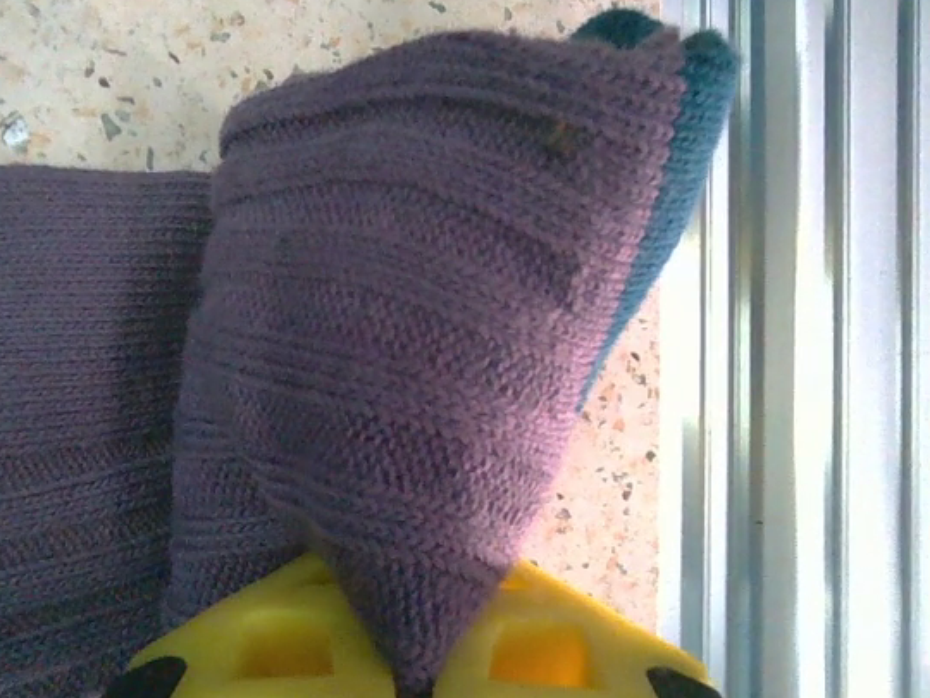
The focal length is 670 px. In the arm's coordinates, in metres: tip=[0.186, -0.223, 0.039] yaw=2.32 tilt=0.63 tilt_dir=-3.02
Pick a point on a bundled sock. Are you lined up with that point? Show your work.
Bundled sock: pixel (448, 212)
Spot straight below the gripper: (355, 545)
Gap right in the image ~ -0.008 m (measured parallel to the ground, though from here the point appears right of the landing spot)
Gap up in the image ~ 0.046 m
Image right, in the arm's axes = (cos(yaw), sin(yaw)) = (cos(2.32), sin(2.32)) = (-0.681, 0.732)
Image up, in the arm's axes = (-sin(yaw), cos(yaw)) = (-0.732, -0.681)
Move = gap right * image right + gap up * image up = -0.008 * (-0.681, 0.732) + 0.046 * (-0.732, -0.681) = (-0.028, -0.037) m
Target = tip + move = (0.186, -0.223) + (-0.028, -0.037) = (0.158, -0.260) m
Distance to move = sqrt((-0.028)**2 + (-0.037)**2) = 0.046 m
Lined up (within 0.02 m)? 0.046 >= 0.02, so no
